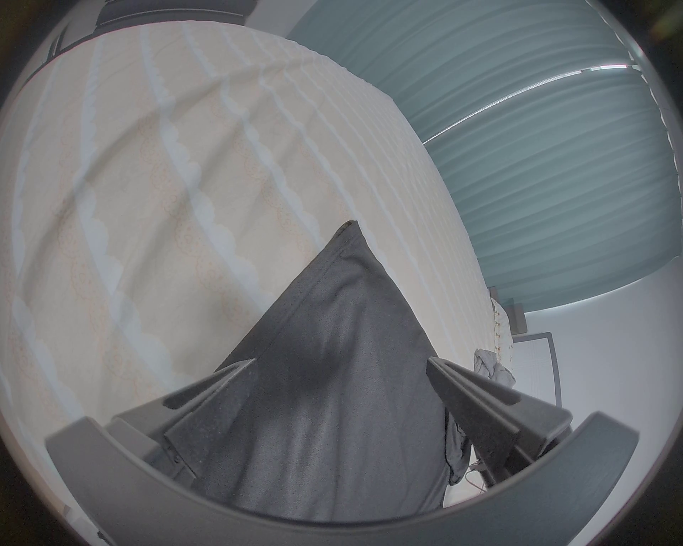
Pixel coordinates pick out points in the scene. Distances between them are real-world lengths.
Going straight from point (202, 178) to point (307, 251) covers 10 cm.
Of the two, point (263, 392) and point (307, 251), the farther is point (307, 251).
The z-distance from the camera to point (193, 242) is 10 cm.
The distance between the camera and point (329, 170) comes out to 21 cm.
Taking depth into account, point (329, 170) and point (263, 392) are 23 cm apart.
Measured from the camera, point (288, 178) is 16 cm away.
In this image, the depth of point (327, 286) is roughly 16 cm.
